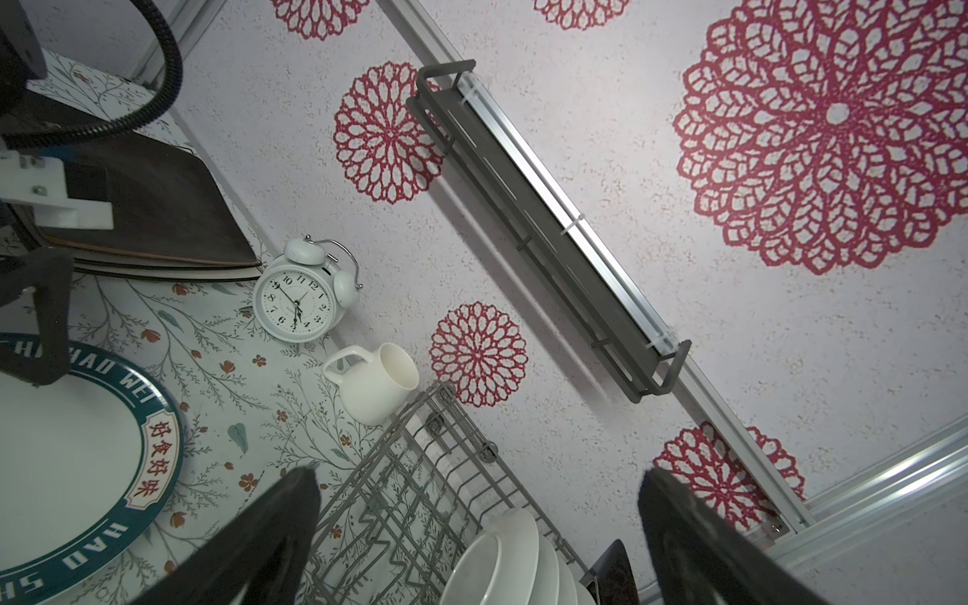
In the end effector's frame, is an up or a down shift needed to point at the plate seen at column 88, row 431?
Down.
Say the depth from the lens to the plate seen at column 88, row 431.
About 26.5 cm.
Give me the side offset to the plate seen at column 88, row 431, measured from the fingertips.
30.8 cm to the left.
